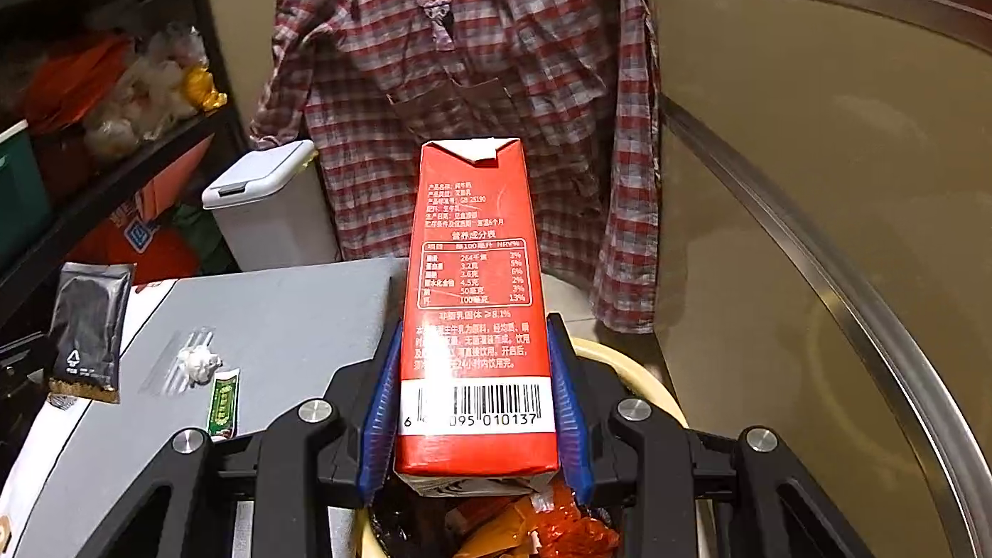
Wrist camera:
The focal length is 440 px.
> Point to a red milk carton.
[474, 298]
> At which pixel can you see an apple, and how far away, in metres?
I don't see an apple.
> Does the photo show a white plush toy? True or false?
false
